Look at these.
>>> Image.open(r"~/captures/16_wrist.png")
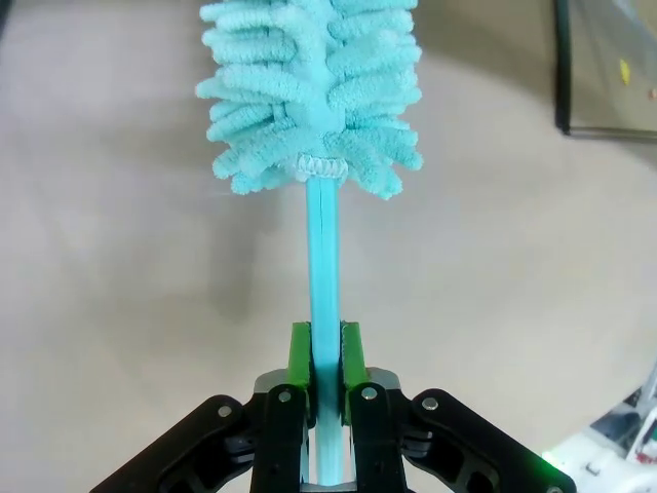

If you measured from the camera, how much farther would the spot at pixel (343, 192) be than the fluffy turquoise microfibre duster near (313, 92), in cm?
10.2 centimeters, approximately.
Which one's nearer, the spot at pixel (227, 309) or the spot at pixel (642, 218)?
The spot at pixel (227, 309) is nearer.
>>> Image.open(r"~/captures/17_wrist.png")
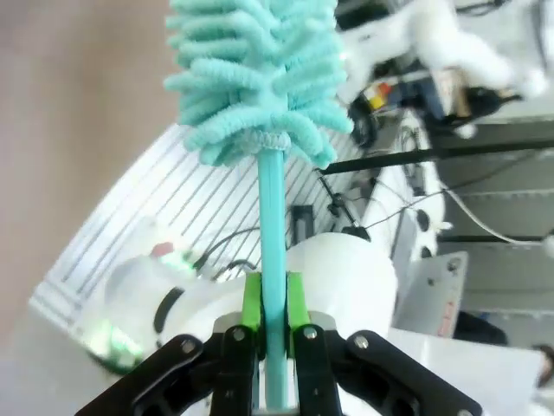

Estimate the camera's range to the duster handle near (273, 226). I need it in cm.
Roughly 11.8 centimeters from the viewpoint.
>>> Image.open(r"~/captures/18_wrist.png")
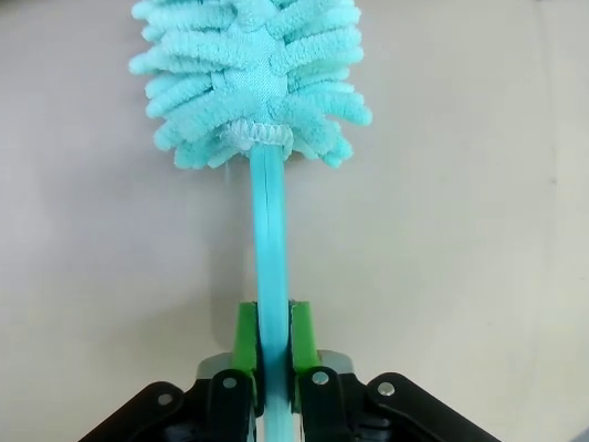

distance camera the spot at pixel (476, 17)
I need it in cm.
Roughly 20.6 centimeters from the viewpoint.
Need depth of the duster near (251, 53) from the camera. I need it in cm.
Close to 10.6 centimeters.
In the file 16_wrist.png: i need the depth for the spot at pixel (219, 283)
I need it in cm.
It's 18.9 centimeters away.
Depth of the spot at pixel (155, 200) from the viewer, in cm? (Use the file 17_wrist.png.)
50.9 centimeters or so.
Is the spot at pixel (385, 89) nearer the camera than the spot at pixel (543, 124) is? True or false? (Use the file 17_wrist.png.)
True
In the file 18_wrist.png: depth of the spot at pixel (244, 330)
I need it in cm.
About 12.6 centimeters.
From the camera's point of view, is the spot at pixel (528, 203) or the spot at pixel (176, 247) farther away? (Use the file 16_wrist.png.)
The spot at pixel (528, 203), it's more distant.
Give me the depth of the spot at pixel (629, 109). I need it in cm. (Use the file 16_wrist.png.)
I'd estimate 31.1 centimeters.
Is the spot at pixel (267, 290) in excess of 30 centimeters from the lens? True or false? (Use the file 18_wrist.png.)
False
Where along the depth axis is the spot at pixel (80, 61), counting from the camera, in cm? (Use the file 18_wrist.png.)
16.0 centimeters or so.
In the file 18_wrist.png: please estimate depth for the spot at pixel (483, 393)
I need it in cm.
It's roughly 24.0 centimeters from the lens.
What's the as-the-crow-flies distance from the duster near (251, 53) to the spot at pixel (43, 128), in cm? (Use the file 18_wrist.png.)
They're about 11.9 centimeters apart.
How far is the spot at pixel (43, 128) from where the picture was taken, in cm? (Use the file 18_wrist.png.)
16.0 centimeters.
